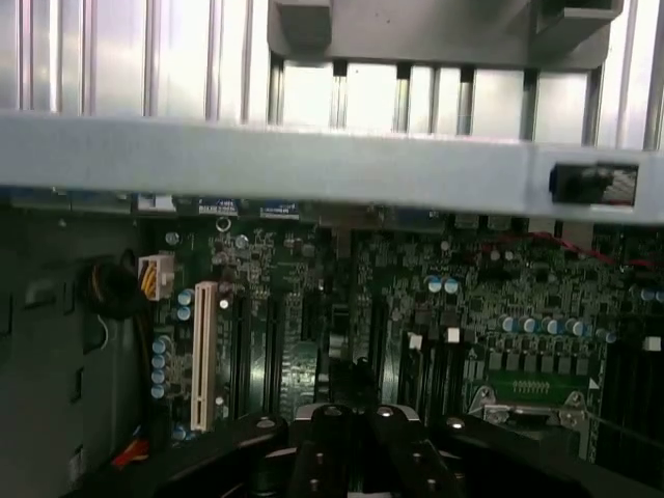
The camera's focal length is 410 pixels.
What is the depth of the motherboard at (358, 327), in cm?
24.3
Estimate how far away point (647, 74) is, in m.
0.250
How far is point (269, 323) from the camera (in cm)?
24.4
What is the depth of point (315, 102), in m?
0.254
